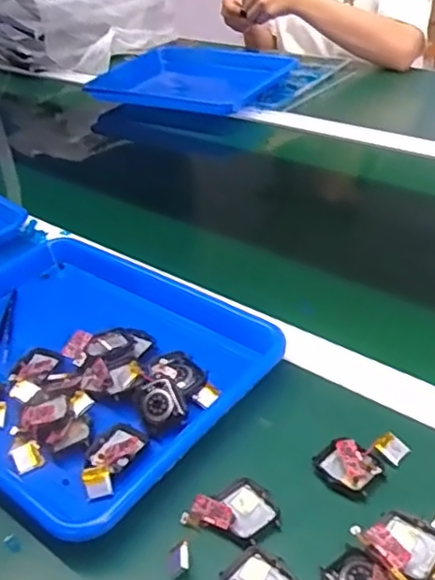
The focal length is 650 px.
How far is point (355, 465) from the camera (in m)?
0.475
